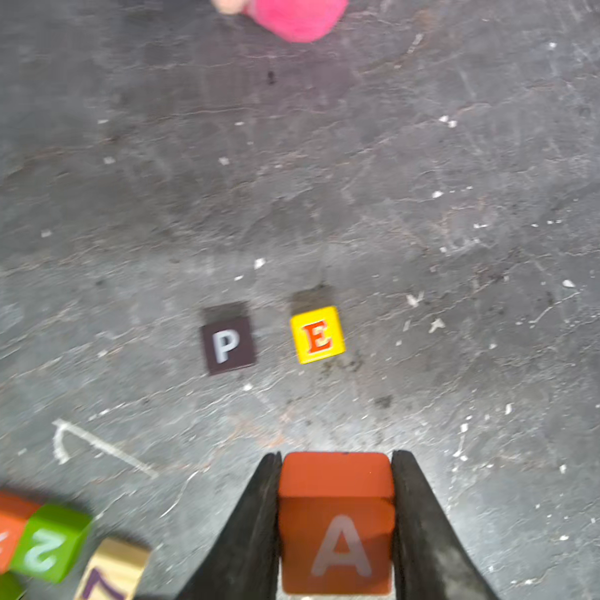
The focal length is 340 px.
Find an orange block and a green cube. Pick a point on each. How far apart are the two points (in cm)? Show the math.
Orange block: pixel (337, 494), depth ≈ 7.9 cm
Green cube: pixel (57, 528), depth ≈ 19.3 cm
Offset in the image plane ≈ 18.3 cm
Depth offset = 19.3 − 7.9 = 11.4 cm
Total distance = √(offset in the image plane² + depth offset²) = √(18.3² + 11.4²) = 21.6 cm
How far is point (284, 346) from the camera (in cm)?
23.0
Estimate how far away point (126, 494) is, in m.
0.213
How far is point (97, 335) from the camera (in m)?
0.214
